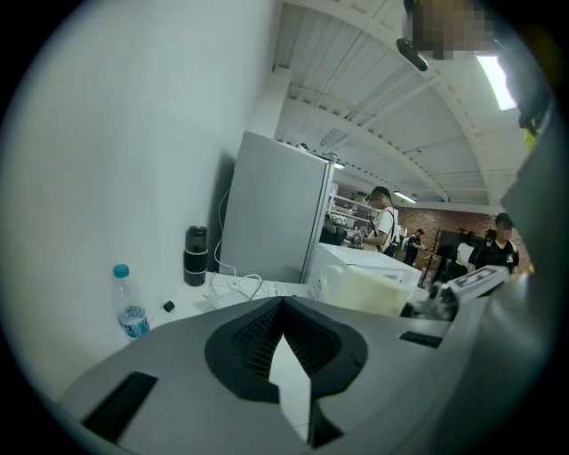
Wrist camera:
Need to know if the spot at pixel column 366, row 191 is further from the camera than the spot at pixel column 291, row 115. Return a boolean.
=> True
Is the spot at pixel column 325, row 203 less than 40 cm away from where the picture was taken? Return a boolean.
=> False
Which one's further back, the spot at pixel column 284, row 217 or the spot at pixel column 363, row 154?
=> spot at pixel column 363, row 154
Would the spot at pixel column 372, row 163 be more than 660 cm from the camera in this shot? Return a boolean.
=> False
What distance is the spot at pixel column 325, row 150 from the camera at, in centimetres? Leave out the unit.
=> 283
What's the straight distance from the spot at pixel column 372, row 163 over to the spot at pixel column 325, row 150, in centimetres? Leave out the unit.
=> 119
